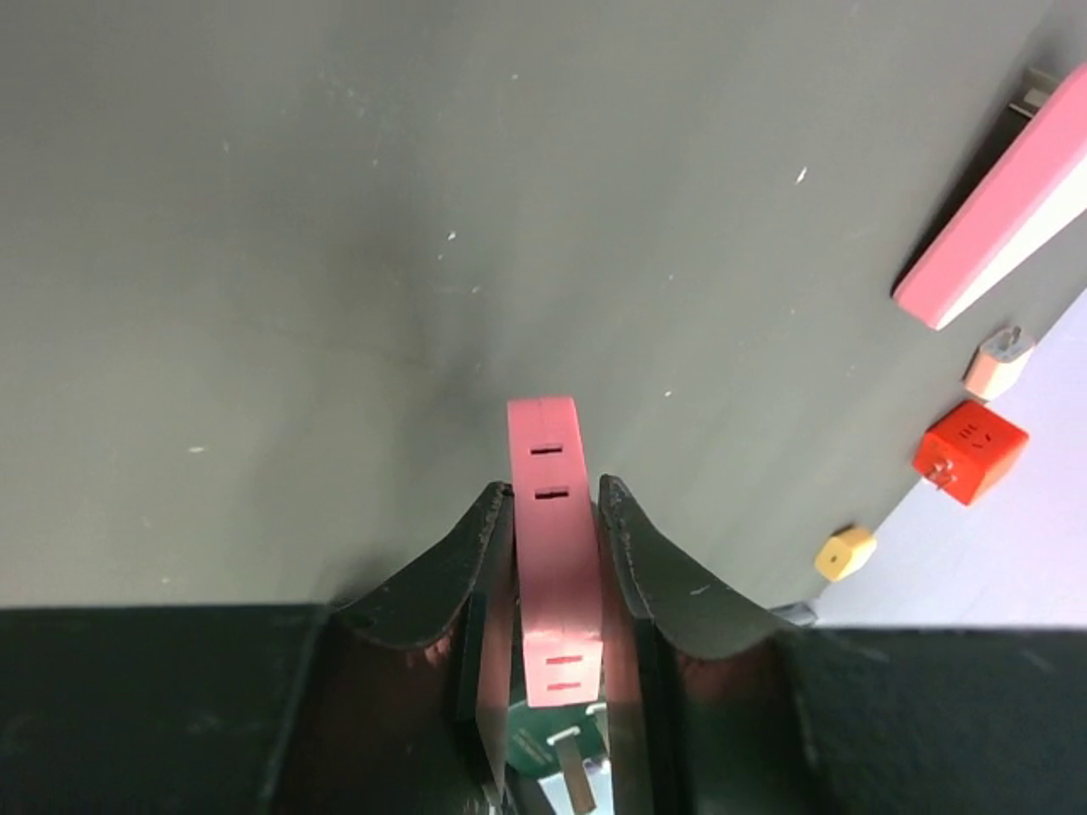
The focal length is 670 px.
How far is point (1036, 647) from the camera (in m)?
0.032
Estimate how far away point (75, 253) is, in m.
0.138
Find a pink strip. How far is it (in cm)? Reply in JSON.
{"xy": [552, 508], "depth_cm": 12.8}
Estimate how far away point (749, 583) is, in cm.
55.5
